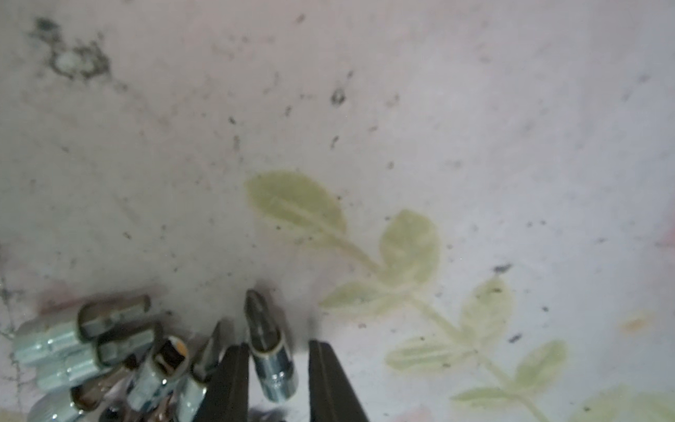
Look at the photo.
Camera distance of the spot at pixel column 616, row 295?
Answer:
about 11.0 centimetres
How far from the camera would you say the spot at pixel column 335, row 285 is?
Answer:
about 9.4 centimetres
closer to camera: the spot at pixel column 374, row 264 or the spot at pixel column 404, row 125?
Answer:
the spot at pixel column 404, row 125
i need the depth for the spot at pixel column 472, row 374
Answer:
about 12.4 centimetres
